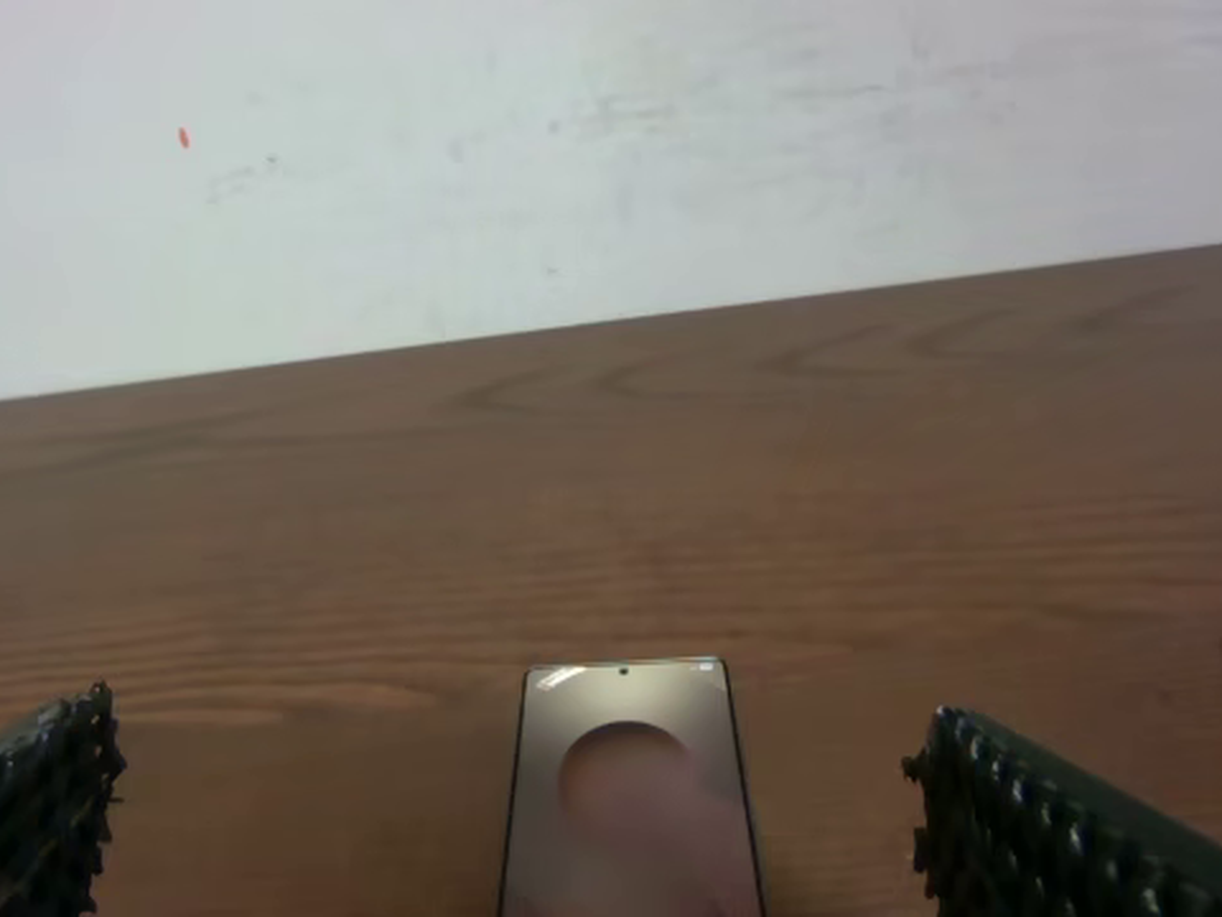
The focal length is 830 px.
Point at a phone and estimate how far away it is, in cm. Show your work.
Location: (632, 844)
Edges: (512, 787), (744, 787)
Span in pixels = 744 − 512 = 232 px
Real span ≈ 7.8 cm
Distance from the camera = focal length × real span / span in pixels = 830 × 7.8 / 232 = 27.9 cm
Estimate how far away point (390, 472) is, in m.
0.467
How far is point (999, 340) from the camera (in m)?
0.518
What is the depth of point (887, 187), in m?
0.572
